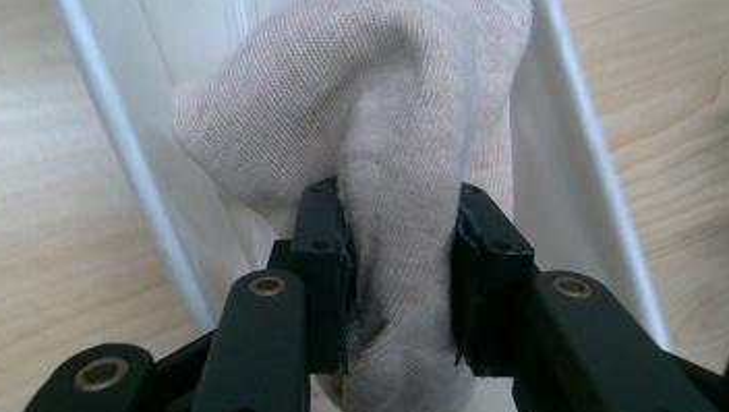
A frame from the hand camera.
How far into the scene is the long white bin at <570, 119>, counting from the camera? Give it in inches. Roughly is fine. 9 inches
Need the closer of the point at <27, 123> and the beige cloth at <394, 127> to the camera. the beige cloth at <394, 127>
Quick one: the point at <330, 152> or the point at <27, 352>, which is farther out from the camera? the point at <27, 352>
